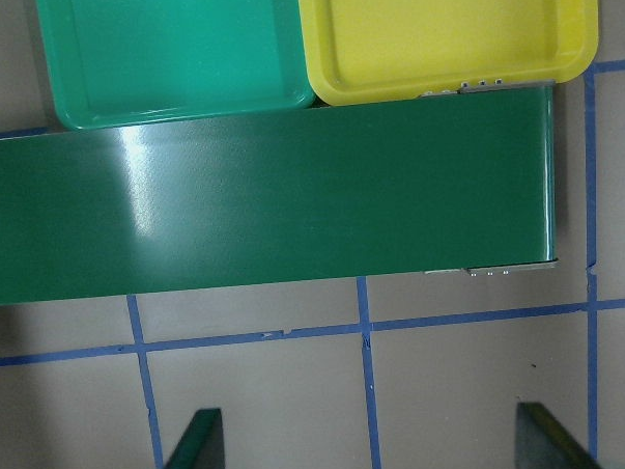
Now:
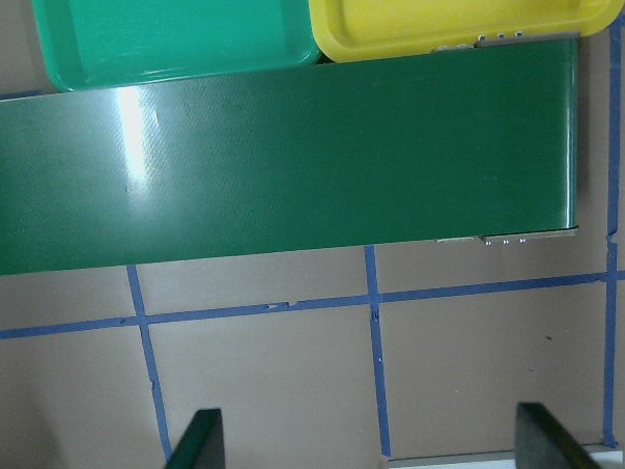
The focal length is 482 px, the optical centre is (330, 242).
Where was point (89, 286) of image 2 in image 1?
[89, 315]
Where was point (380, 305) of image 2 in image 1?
[372, 334]
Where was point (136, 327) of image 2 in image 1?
[134, 354]
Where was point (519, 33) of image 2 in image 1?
[499, 80]
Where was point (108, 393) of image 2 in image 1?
[104, 420]
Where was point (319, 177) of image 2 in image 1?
[314, 212]
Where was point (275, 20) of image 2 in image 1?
[273, 65]
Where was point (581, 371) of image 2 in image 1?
[566, 398]
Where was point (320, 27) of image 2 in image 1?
[315, 72]
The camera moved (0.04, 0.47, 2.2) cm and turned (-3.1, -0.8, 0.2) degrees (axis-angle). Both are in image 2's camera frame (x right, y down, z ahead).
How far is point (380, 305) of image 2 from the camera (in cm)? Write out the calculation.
Same point in image 1: (372, 334)
Lens distortion: small
Without the rotation = (372, 334) rotated by (3.1, 0.8, -0.2) degrees = (379, 307)
Shift in y = 307 - 305 = 2 px, too small to triangulate
Depth by eye ~ 50.1 cm
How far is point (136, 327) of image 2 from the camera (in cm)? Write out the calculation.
Same point in image 1: (134, 354)
Lens distortion: small
Without the rotation = (134, 354) rotated by (3.1, 0.8, -0.2) degrees = (144, 327)
Shift in x = 144 - 136 = 8 px, too small to triangulate
Depth by eye ~ 51.7 cm
